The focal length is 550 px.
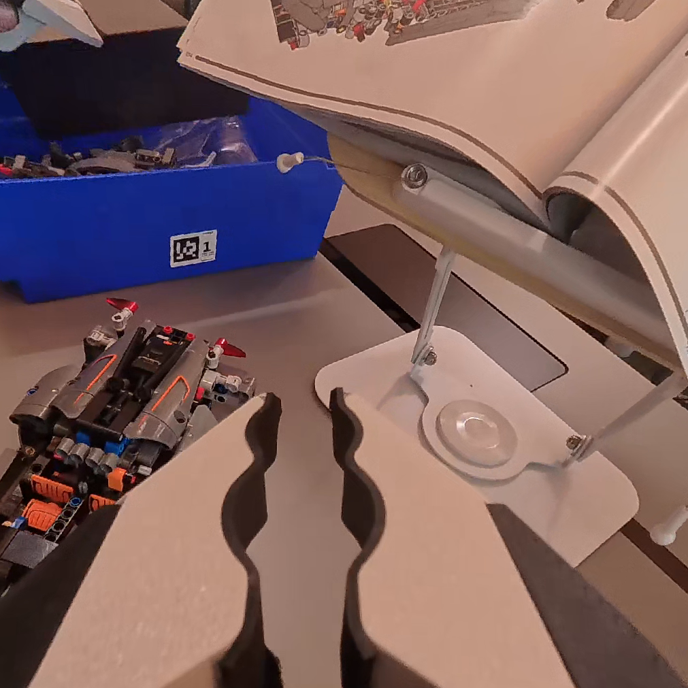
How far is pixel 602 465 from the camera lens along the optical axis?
0.429 meters

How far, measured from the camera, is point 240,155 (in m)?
0.556

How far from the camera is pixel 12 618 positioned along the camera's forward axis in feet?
0.210

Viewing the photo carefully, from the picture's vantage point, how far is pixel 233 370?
1.244 ft

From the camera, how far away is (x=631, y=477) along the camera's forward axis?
1.419ft

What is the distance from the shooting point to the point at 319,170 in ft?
1.594

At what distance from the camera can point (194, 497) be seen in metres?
0.090
